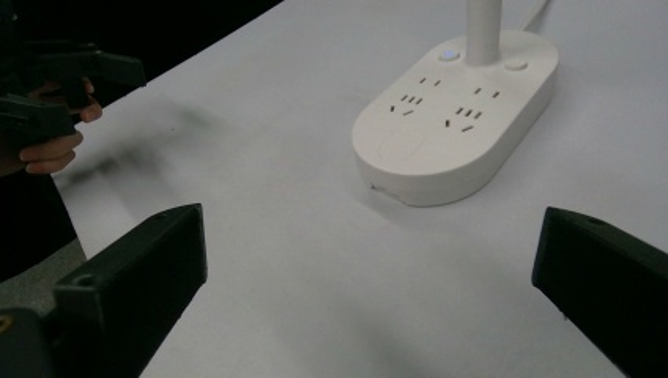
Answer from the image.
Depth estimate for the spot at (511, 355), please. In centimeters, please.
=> 15.1 cm.
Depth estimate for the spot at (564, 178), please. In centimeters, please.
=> 20.3 cm.
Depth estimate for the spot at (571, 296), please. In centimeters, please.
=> 8.1 cm.
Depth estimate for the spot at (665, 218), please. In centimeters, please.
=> 17.0 cm.
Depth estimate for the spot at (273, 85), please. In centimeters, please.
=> 39.3 cm.
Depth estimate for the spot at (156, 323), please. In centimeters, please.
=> 7.2 cm.
